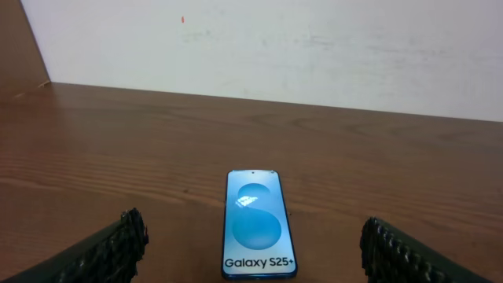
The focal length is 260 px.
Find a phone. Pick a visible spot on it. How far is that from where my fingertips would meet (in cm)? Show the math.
Where the fingertips would meet: at (250, 232), depth ≈ 9.5 cm
Phone: at (257, 248), depth ≈ 26.3 cm
Forward = object depth − fingertip depth = 26.3 − 9.5 = 16.8 cm
Right of the fingertips ≈ 0.5 cm
Down from the fingertips ≈ 7.7 cm
Total distance = √(forward² + right² + down²) = √(16.8² + 0.5² + 7.7²) = 18.5 cm
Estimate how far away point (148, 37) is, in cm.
54.9
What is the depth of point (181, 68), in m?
0.581
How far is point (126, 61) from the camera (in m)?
0.581
